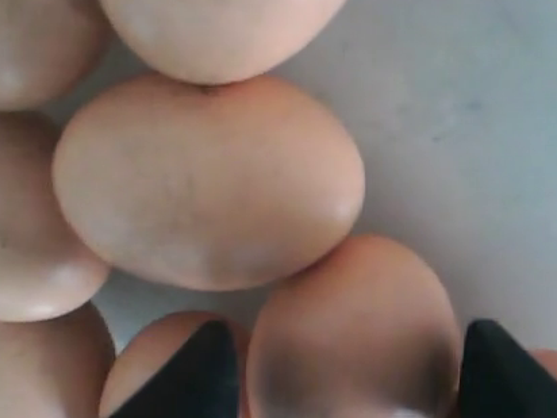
The planar move that aligns the end effector with the brown egg seen at column 216, row 187 is 2.0 cm to the left and 3.6 cm up.
